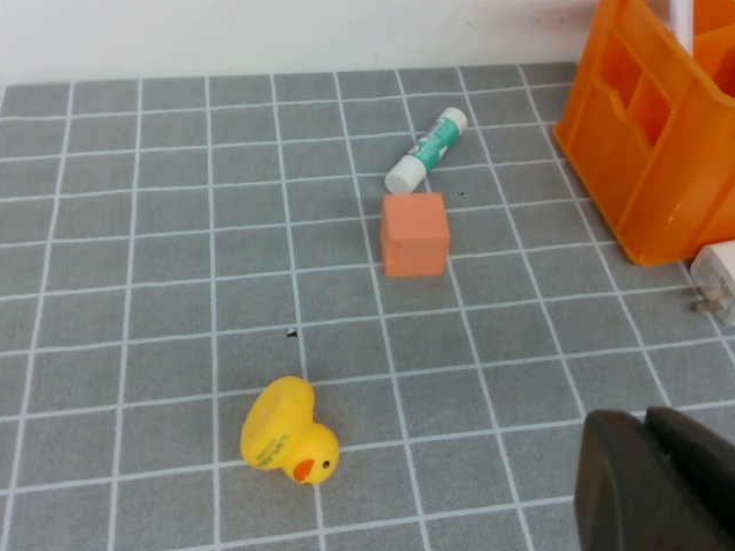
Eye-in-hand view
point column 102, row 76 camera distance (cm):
56.7
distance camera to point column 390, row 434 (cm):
38.0
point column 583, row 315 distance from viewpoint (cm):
43.6
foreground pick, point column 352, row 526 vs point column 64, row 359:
point column 352, row 526
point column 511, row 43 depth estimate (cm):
59.0
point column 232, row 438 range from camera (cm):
37.5
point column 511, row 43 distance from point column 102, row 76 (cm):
33.5
